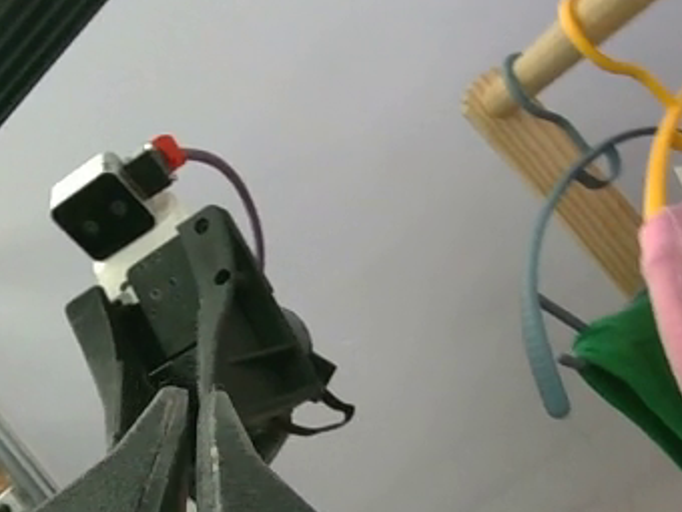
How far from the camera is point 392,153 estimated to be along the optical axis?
835 mm

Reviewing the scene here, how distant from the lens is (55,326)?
91.9 centimetres

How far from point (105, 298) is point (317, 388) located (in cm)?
11.5

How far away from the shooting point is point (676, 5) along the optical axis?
77.9 centimetres

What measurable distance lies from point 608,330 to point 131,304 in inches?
10.64

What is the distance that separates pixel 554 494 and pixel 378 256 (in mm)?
318

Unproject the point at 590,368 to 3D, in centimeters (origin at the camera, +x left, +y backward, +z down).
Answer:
(-13.8, -45.7, 6.4)

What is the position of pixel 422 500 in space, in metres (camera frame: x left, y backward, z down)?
(-0.090, -0.879, 0.275)

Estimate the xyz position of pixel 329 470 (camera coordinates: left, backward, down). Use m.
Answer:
(0.013, -0.890, 0.247)

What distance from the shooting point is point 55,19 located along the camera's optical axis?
10.093ft

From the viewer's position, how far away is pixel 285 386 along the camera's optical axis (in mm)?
335

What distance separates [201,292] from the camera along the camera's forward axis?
0.336 m

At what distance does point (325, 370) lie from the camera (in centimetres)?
39.6

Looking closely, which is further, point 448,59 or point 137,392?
point 448,59

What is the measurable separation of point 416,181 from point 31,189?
0.450 metres

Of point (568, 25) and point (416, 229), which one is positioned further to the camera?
point (416, 229)

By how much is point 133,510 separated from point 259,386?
235 millimetres

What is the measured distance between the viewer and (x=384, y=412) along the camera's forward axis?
87.2 cm

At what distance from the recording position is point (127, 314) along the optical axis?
1.210ft

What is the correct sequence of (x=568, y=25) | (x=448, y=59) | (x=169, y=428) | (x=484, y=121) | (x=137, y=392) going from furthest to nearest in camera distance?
(x=448, y=59)
(x=484, y=121)
(x=568, y=25)
(x=137, y=392)
(x=169, y=428)

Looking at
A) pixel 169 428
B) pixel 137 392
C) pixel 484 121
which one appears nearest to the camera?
pixel 169 428

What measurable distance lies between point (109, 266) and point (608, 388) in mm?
280

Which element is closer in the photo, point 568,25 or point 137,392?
point 137,392
